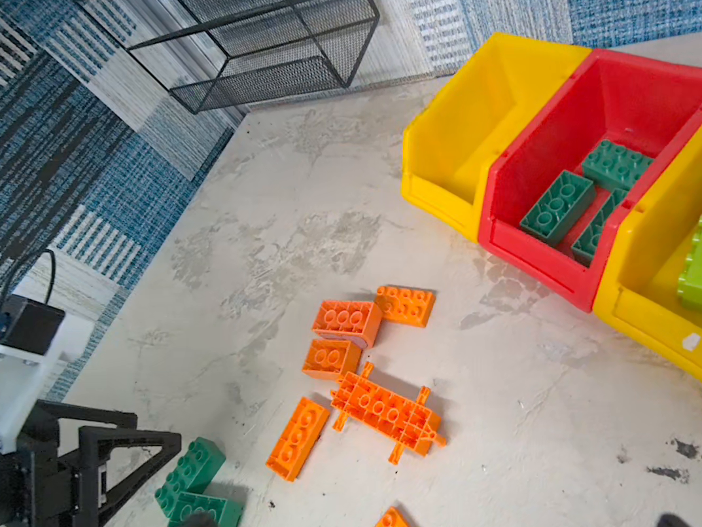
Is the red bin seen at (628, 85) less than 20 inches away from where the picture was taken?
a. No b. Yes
b.

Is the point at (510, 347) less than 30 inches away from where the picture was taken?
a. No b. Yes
b.

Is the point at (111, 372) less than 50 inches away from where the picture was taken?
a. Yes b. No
a.

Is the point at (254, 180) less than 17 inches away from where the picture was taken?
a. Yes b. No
b.

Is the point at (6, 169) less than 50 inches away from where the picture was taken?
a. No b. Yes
b.

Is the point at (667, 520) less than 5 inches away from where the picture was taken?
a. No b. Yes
b.

